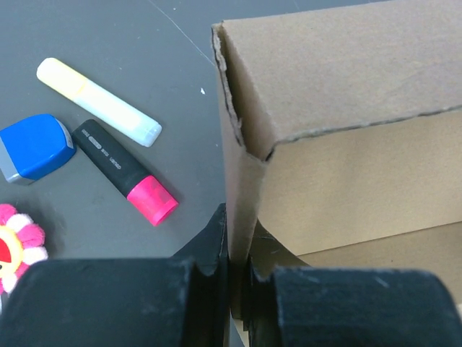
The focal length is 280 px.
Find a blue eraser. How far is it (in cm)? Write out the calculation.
Location: (36, 144)
Edges: (20, 120), (45, 174)
Size in the image = sqrt((45 - 20)^2 + (174 - 120)^2) = 60 px
True size: about 4.6 cm
Distance from the camera = focal length * true size / size in the image = 280 * 4.6 / 60 = 21.5 cm
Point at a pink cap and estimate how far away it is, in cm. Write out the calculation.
Location: (151, 199)
Edges: (136, 184), (168, 215)
Size in the image = sqrt((168 - 136)^2 + (215 - 184)^2) = 45 px
True size: about 3.5 cm
Distance from the camera = focal length * true size / size in the image = 280 * 3.5 / 45 = 21.8 cm
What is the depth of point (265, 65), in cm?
7.0
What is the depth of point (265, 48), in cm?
7.5
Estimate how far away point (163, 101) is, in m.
0.25
